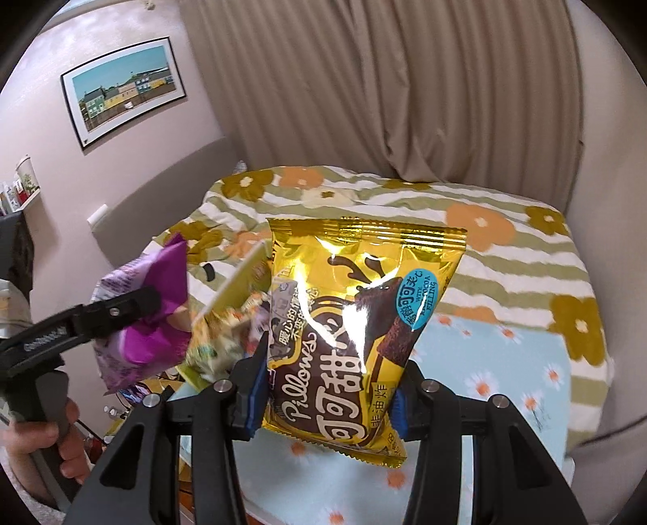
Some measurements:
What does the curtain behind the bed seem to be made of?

Fabric

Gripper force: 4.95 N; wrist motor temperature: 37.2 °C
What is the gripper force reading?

4.95 N

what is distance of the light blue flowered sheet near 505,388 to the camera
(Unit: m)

About 0.28 meters.

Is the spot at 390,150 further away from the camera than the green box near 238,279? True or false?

true

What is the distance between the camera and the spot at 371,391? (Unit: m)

0.08 meters.

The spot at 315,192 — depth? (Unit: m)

About 1.15 meters.

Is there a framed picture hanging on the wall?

Yes, there is.

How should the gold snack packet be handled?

Grip it gently by its sides so the bag doesn't burst and the contents aren't crushed.

